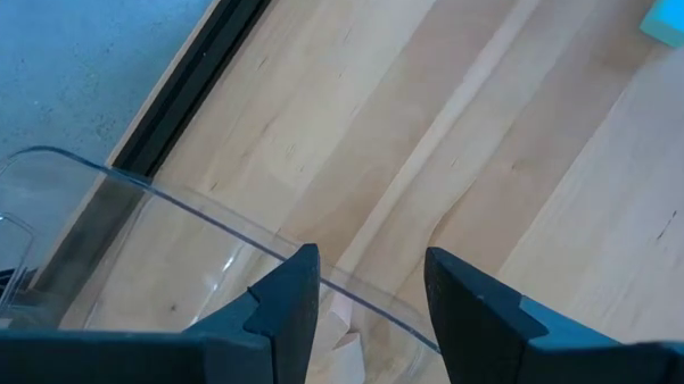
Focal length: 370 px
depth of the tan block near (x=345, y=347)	0.250 m
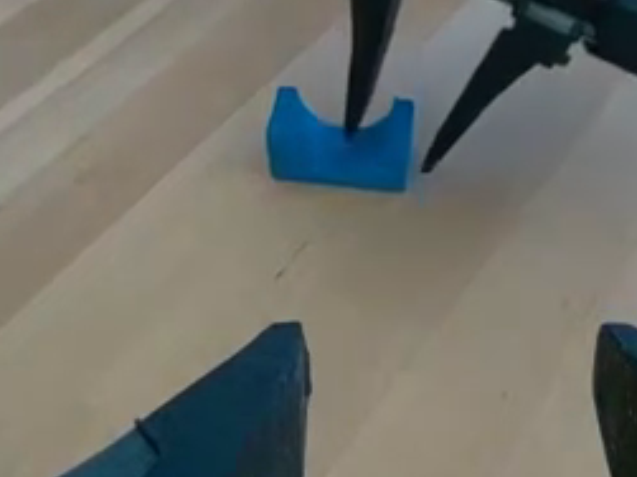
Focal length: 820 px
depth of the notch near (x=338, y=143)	0.368 m
